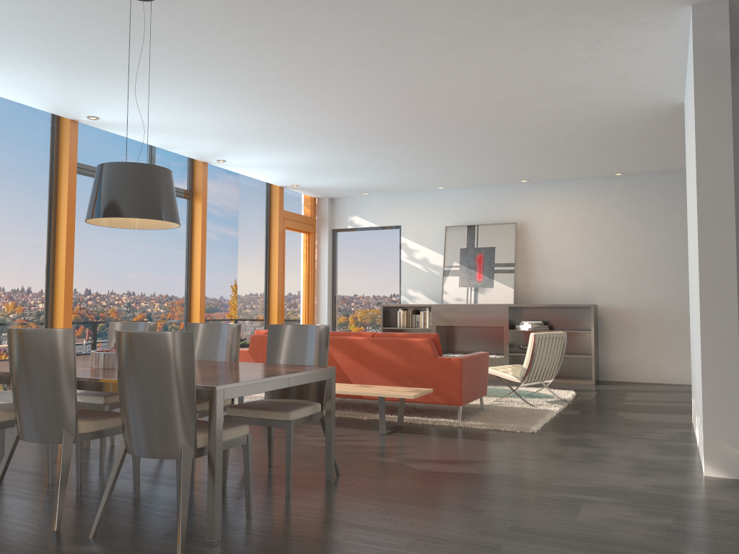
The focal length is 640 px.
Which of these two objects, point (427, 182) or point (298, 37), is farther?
point (427, 182)

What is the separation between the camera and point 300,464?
14.4 ft

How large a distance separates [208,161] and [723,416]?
7.12 metres

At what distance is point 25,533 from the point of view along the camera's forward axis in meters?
3.04

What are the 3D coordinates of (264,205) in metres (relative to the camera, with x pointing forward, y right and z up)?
(10.75, -1.76, 1.10)

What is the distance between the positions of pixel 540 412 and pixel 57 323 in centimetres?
520

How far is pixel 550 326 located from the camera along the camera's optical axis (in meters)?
10.0

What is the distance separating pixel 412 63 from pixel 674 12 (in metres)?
2.00

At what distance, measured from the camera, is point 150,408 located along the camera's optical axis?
2.90 meters

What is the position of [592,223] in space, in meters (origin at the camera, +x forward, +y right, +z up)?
(10.01, 3.49, 0.74)

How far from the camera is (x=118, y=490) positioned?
3.77 m

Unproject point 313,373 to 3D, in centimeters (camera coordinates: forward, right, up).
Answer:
(377, -33, -60)

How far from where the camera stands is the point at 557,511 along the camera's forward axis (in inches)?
134

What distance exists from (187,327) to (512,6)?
320 centimetres

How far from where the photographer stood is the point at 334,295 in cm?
1193

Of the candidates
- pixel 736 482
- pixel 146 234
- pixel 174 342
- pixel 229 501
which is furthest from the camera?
pixel 146 234

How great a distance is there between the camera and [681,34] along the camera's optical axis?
4.81 meters

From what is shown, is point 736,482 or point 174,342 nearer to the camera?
point 174,342

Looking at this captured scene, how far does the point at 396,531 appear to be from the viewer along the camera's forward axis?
309 cm

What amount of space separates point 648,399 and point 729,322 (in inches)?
153

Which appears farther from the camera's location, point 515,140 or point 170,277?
point 170,277

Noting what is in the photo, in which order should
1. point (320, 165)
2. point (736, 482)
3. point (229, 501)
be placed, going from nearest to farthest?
point (229, 501) → point (736, 482) → point (320, 165)

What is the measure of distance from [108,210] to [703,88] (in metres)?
3.91
